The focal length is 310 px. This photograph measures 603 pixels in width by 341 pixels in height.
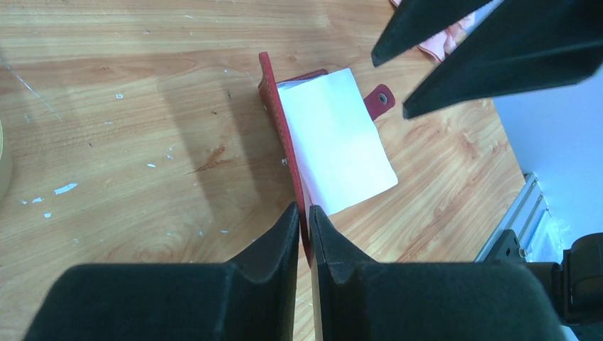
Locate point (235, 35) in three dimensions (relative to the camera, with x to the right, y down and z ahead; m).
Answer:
(-0.051, -0.099, 0.218)

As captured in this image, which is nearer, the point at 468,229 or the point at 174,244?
the point at 174,244

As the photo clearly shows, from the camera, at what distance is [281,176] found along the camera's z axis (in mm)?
214

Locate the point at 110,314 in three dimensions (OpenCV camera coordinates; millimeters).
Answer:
(-20, 14, 31)

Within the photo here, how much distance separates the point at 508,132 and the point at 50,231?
657mm

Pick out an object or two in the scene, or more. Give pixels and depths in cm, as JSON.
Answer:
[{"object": "wooden table", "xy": [107, 106], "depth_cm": 15.8}]

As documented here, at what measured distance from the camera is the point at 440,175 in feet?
1.15

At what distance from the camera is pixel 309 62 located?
26.0 centimetres

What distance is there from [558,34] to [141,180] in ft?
0.66

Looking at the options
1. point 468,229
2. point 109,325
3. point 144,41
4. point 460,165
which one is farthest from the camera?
point 460,165

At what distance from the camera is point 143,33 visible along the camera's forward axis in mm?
178

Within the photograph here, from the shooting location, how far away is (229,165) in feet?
0.63

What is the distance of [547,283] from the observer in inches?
11.89

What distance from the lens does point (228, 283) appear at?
3.5 cm

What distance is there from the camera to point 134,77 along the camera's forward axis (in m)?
0.17

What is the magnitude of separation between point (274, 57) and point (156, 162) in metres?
0.12

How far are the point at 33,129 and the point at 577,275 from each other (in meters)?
0.41

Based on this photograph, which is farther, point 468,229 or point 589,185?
point 589,185
